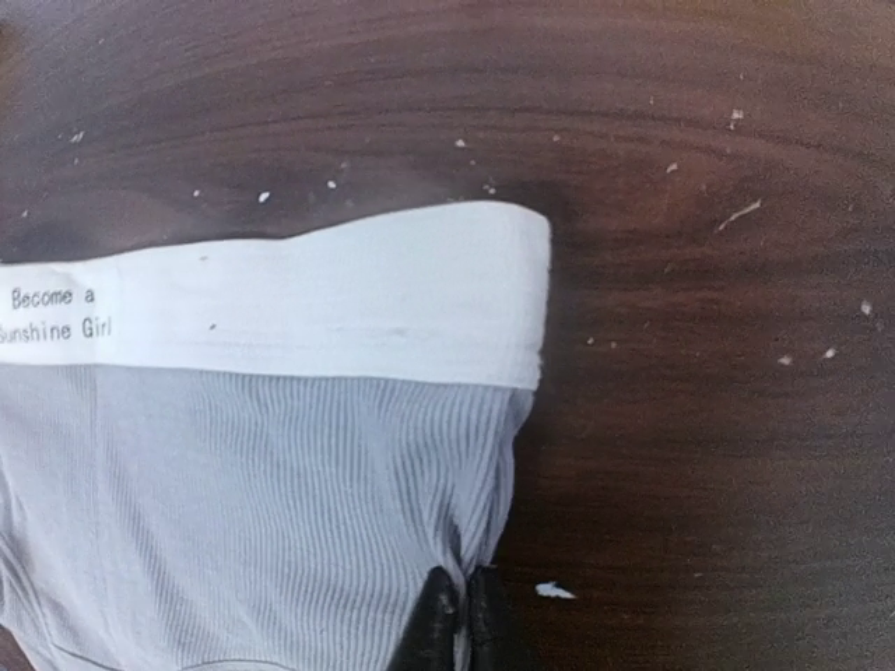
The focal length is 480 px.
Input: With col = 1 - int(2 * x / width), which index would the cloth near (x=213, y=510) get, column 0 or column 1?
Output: column 1
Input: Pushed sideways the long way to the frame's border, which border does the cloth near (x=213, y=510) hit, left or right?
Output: right
